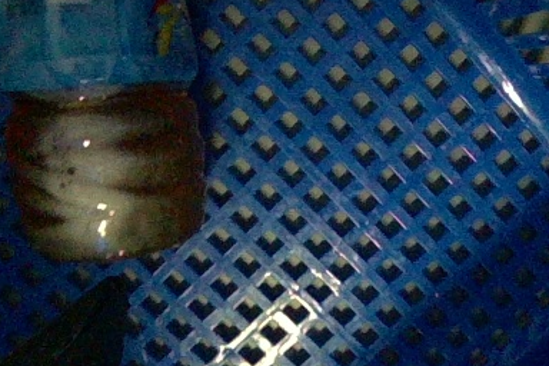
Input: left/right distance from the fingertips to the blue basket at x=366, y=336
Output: right: 1.8 cm
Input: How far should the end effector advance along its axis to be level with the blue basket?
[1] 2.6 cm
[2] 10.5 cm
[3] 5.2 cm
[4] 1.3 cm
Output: [2]
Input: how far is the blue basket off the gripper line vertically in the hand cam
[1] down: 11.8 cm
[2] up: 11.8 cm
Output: [1]
